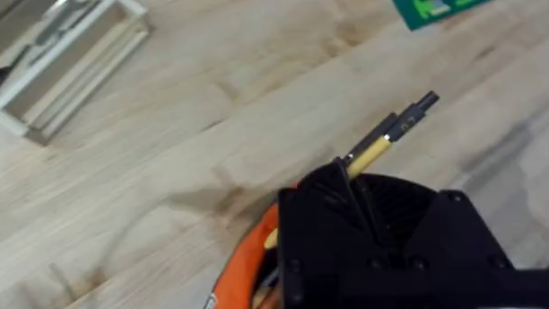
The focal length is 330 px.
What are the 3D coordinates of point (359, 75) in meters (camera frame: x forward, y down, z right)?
(0.439, -0.105, 0.114)

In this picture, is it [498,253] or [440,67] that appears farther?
[440,67]

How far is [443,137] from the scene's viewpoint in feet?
1.431

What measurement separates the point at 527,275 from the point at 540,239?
41.6 cm

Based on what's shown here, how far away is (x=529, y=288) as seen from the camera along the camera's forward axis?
104 mm

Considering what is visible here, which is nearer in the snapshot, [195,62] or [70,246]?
[70,246]

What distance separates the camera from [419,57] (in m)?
0.461

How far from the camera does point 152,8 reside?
0.418 metres

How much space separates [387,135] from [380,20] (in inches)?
13.37

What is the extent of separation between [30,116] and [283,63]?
29.3 cm

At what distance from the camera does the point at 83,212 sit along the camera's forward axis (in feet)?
1.140

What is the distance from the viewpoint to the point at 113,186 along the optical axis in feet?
1.175

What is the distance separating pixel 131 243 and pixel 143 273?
0.034 metres

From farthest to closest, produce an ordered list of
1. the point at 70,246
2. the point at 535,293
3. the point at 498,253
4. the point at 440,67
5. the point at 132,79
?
1. the point at 440,67
2. the point at 132,79
3. the point at 70,246
4. the point at 498,253
5. the point at 535,293

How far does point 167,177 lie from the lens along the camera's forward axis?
0.369 meters

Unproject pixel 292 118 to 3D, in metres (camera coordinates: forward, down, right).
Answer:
(0.410, -0.045, 0.023)

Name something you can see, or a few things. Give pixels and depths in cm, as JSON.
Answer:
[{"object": "yellowish-tan pen", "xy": [387, 137], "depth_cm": 19.1}]

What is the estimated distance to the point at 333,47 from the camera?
44.4 centimetres
